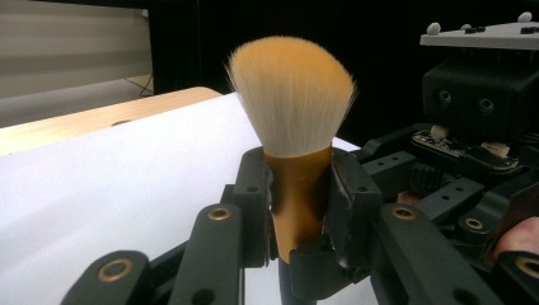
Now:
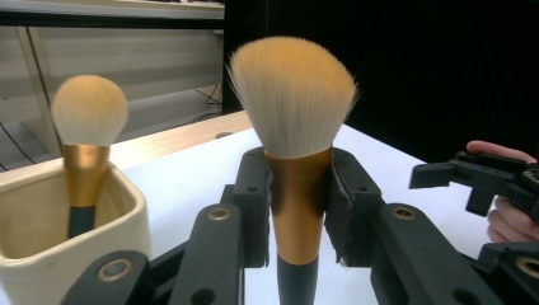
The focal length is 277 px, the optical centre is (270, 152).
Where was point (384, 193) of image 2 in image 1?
hidden
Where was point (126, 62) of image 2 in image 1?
[28, 46]
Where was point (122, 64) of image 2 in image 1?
[23, 47]
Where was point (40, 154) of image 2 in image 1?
out of view
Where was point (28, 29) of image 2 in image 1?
out of view
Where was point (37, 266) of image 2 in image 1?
out of view
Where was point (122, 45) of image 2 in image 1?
[20, 24]
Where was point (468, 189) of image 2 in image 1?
hidden
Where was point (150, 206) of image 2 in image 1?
out of view
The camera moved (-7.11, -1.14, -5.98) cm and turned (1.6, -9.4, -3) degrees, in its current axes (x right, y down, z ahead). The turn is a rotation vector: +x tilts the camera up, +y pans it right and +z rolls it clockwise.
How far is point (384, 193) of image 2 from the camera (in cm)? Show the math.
In image 1: hidden, so can't triangulate
Depth by eye ~ 43.5 cm
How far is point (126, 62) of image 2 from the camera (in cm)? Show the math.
In image 1: (28, 46)
Lens distortion: small
With the camera's turn undone = (28, 46) rotated by (-1.6, 9.4, 3) degrees = (105, 56)
Parallax in x = 105 - 126 = -21 px
Pixels from centre = 105 - 270 = -165 px
Depth = (focal length * move right - pixels from centre * move ahead) / parallax = (277 * (-7.11) - (-165) * (-5.98)) / (-21) = (-1969.47 - 986.7) / (-21) = -2956.17 / (-21) = 140.8 cm
